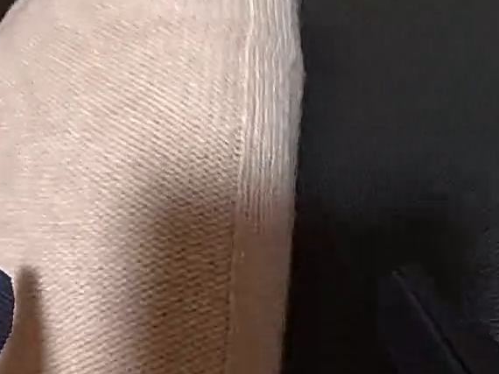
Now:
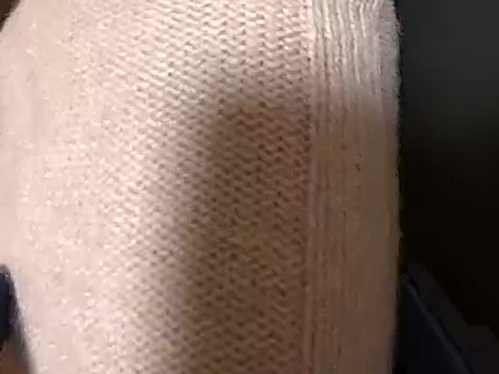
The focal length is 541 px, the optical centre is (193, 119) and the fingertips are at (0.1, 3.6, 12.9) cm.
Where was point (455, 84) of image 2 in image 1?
[346, 140]
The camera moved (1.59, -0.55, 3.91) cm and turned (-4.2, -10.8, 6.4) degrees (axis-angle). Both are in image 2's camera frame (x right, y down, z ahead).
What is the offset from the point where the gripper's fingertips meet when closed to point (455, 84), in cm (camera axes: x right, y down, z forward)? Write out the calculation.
In image 1: (346, 140)
Lens distortion: too large to triangulate
Depth by eye: about 11.4 cm
Right of the camera: about 6.0 cm
Down from the camera: about -0.8 cm
Offset = (right, down, depth) - fingertips = (6.0, -0.8, 11.4) - (0.1, 3.6, 12.9) = (5.9, -4.4, -1.5) cm
Between the fingers? no
